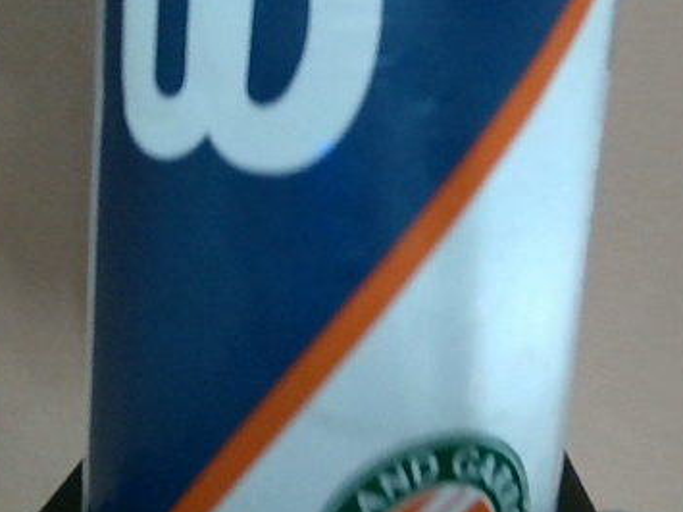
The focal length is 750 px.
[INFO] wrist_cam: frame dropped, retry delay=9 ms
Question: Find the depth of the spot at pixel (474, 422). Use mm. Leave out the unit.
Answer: 87

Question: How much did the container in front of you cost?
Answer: I can't tell its price from the photo.

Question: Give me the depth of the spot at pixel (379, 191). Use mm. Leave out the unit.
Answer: 80

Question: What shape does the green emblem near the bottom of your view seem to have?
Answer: The part of it I can see is curved, like the top of a round badge.

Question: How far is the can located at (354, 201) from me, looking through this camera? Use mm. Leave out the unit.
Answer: 80

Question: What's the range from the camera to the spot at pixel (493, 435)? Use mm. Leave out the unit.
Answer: 88

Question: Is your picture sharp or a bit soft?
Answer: It's a bit soft, with blurry edges on the lettering.

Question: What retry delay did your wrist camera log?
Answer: The logged retry delay was 9 ms.

